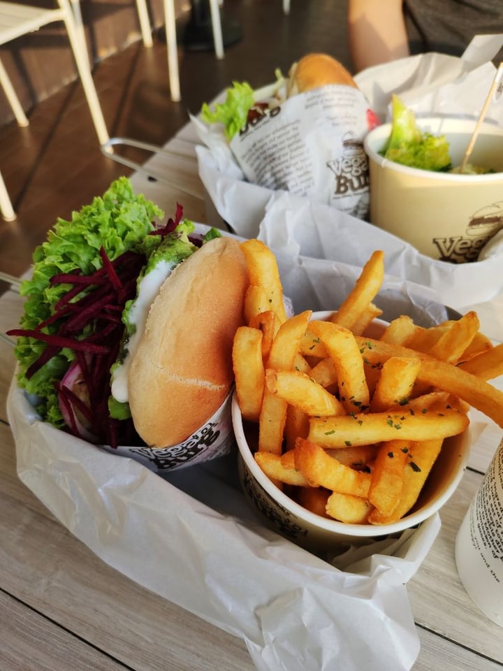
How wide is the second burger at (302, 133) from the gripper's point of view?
10.1 cm.

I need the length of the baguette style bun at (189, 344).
9.7 cm.

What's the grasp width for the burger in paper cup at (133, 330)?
11.0 cm.

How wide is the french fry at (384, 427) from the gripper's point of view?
1.1 cm.

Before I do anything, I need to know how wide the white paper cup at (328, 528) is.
10.0 cm.

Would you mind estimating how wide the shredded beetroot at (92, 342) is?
5.4 cm.

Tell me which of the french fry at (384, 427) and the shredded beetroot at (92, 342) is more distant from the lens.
The shredded beetroot.

